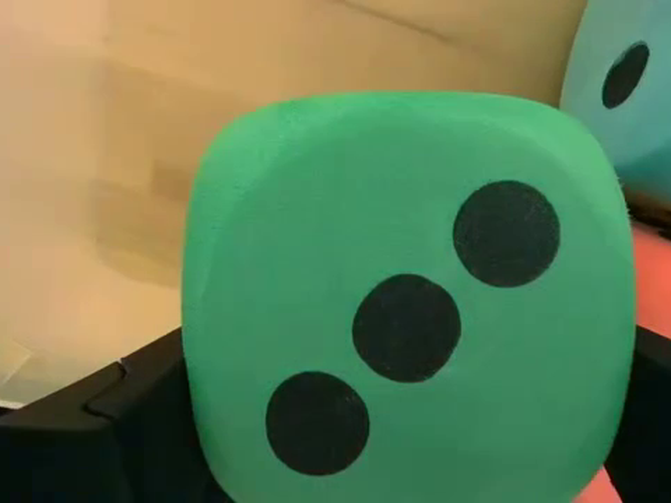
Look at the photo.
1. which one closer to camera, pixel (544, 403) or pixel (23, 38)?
pixel (544, 403)
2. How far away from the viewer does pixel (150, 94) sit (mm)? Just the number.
165
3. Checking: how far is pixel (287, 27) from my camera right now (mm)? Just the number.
154
